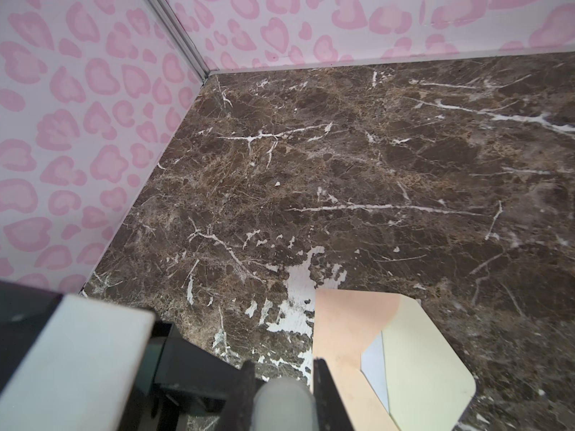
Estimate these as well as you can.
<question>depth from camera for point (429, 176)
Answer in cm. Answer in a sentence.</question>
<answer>Measured from the camera, point (429, 176) is 36.4 centimeters away.</answer>
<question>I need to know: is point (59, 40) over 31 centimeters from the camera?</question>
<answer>yes</answer>
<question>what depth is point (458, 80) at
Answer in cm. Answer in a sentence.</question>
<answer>The photo places point (458, 80) at a depth of 41.4 centimeters.</answer>
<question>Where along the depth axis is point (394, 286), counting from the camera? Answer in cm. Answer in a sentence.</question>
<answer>The photo places point (394, 286) at a depth of 32.2 centimeters.</answer>
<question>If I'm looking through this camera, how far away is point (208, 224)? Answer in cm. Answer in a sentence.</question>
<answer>From the viewpoint of this photo, point (208, 224) is 47.7 centimeters away.</answer>
